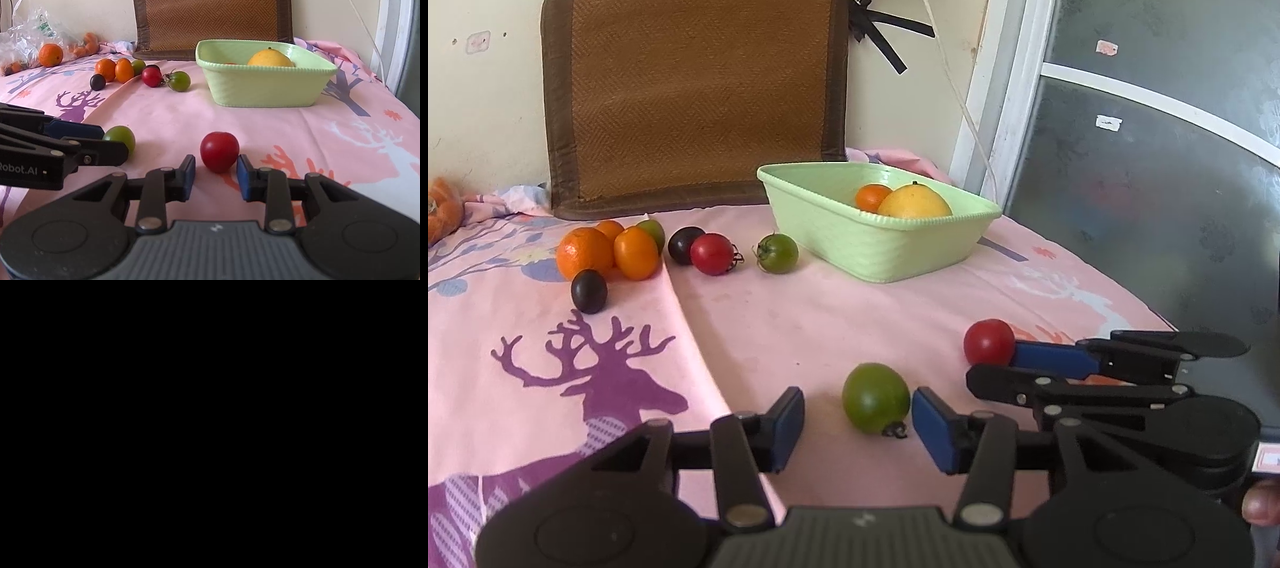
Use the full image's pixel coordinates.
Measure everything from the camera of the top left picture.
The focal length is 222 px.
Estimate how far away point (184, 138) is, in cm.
20.3
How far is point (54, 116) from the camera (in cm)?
23.4
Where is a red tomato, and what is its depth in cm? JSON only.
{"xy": [219, 151], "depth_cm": 14.3}
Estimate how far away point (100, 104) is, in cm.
23.8
